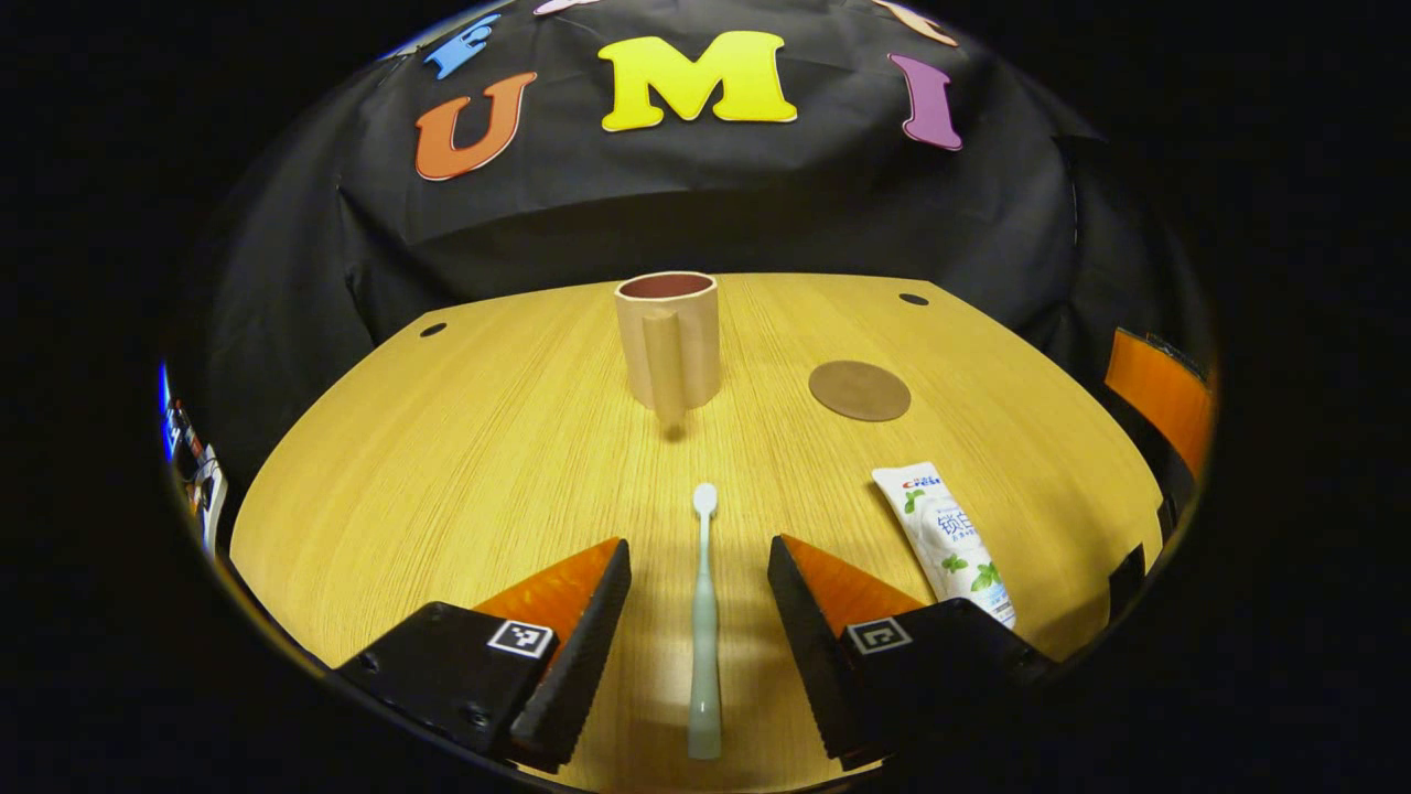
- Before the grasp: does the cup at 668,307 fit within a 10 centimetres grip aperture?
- Yep
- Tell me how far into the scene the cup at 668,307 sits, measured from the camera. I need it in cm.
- Roughly 20.1 centimetres
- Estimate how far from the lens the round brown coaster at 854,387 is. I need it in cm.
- Roughly 26.9 centimetres
